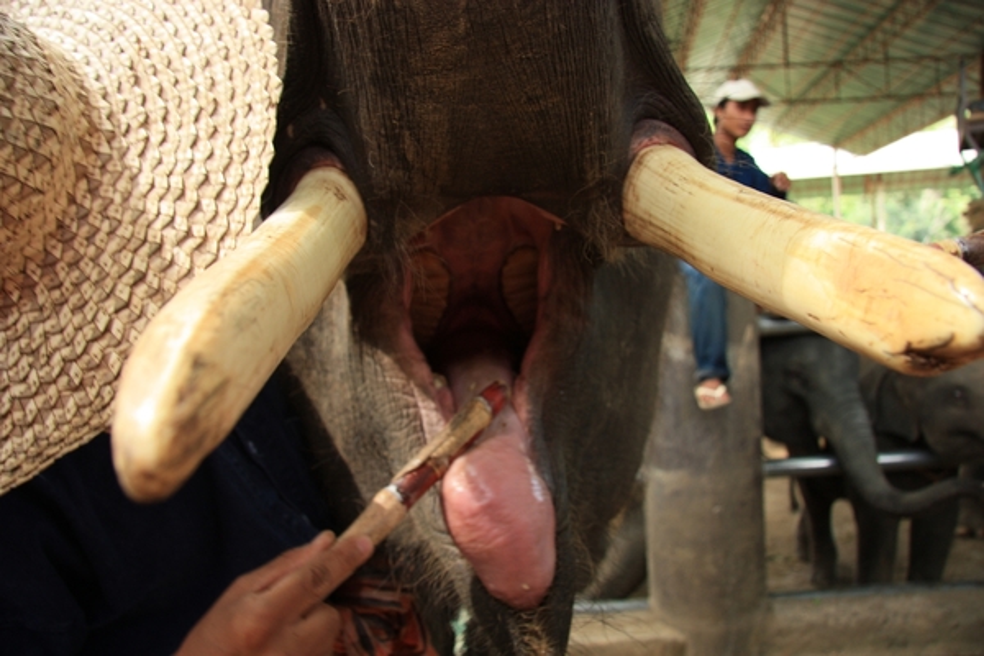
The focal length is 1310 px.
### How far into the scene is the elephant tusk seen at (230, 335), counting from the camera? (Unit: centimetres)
I'd estimate 117.0 centimetres.

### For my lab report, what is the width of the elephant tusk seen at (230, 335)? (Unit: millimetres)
roughly 107 millimetres

